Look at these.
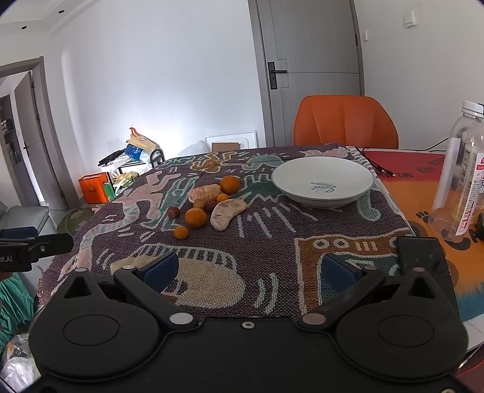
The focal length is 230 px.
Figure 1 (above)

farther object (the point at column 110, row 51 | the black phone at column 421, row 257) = The point at column 110, row 51.
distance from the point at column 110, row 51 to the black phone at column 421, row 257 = 2.6 metres.
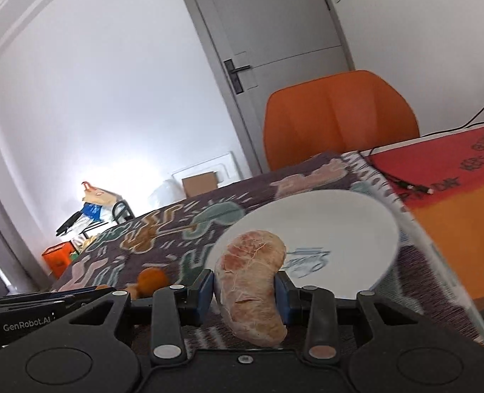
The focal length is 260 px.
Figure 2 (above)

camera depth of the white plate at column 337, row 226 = 0.3 metres.
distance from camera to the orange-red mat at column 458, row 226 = 0.2 metres.
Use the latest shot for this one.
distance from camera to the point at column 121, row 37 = 1.5 metres.
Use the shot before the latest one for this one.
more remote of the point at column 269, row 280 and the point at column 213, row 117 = The point at column 213, row 117.
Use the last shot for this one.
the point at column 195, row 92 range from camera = 1.6 metres.
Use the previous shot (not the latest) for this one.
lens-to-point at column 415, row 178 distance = 0.5 metres.
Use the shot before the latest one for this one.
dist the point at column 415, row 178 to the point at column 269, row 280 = 0.5 metres.
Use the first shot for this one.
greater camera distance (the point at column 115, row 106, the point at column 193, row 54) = The point at column 115, row 106.
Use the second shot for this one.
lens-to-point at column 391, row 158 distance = 0.4 metres.
